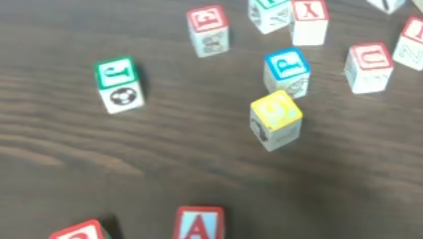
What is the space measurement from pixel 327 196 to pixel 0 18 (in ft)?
1.15

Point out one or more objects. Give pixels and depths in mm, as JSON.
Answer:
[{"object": "block", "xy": [198, 230], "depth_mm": 275}]

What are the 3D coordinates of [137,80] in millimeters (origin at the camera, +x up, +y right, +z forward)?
(31, -57, 352)

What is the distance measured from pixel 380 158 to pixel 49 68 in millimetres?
296

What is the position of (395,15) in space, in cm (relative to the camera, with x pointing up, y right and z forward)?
(10.6, 18.8, 42.2)

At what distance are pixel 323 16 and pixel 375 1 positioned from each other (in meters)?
0.09

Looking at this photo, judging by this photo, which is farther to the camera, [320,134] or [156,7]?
[156,7]

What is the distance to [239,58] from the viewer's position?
0.40m

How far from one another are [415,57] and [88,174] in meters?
0.29

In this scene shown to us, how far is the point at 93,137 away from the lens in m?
0.36

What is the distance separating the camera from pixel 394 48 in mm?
397

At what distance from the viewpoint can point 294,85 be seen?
0.35 m

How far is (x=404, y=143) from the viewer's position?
33.6cm

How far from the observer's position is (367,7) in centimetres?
43.0

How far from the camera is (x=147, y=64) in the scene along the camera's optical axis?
1.315 feet

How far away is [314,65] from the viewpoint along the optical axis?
0.39 meters

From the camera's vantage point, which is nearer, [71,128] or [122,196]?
[122,196]

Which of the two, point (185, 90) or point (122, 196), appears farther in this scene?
point (185, 90)
